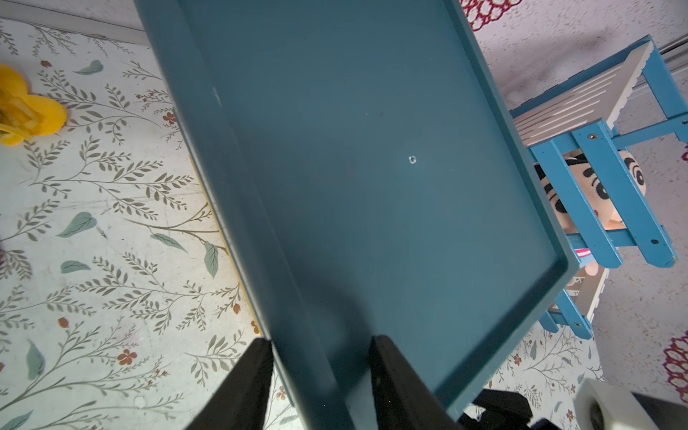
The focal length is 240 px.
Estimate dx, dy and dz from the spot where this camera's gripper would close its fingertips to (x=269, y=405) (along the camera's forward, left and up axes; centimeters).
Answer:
(17.7, 6.5, -15.4)

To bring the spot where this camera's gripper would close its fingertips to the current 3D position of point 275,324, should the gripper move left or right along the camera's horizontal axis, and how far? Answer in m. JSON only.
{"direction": "left", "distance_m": 0.017}

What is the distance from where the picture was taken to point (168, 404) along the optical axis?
0.793 feet

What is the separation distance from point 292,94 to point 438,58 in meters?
0.099

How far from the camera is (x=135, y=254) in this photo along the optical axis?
10.05 inches

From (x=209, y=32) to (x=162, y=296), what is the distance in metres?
0.255

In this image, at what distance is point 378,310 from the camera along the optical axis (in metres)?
0.097

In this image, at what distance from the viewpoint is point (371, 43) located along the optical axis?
125mm

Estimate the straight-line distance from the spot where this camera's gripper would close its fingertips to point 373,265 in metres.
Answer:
0.036

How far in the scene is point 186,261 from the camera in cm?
27.1

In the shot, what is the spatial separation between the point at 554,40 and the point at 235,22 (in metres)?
0.572

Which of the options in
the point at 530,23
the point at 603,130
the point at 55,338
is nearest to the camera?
the point at 55,338

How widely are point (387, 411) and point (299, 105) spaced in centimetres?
11.1

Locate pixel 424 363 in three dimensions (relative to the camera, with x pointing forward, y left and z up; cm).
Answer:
(10.1, -4.1, -5.9)

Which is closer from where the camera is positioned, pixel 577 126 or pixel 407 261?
pixel 407 261

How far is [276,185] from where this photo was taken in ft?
0.301

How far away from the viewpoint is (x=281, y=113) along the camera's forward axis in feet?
0.320

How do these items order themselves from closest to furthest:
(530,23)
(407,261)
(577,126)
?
(407,261), (577,126), (530,23)

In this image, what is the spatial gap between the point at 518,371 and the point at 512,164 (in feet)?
1.457

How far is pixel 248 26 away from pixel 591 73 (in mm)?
579

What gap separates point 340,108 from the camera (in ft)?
0.359

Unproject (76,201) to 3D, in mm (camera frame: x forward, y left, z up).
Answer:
(245, 256, 11)

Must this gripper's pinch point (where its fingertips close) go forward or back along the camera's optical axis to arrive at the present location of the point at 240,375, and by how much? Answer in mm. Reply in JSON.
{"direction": "back", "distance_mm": 24}

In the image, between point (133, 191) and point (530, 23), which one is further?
point (530, 23)

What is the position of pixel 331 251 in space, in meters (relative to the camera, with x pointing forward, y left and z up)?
(0.095, -0.002, -0.014)

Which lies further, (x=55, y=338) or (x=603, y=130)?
(x=603, y=130)

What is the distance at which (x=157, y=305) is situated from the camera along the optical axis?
0.831 feet
